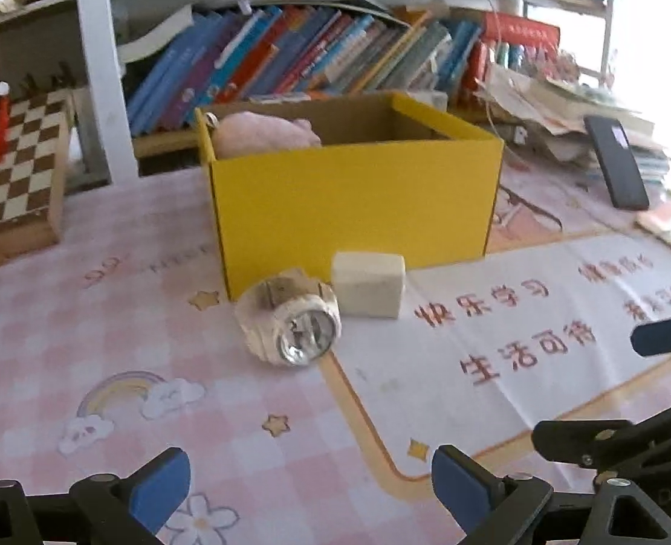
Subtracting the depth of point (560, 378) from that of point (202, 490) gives -74 mm.
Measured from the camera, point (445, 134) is 426 mm away.
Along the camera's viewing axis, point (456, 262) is 406 mm out.
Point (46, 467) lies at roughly 213 mm from the camera.
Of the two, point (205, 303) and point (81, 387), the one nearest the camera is point (81, 387).
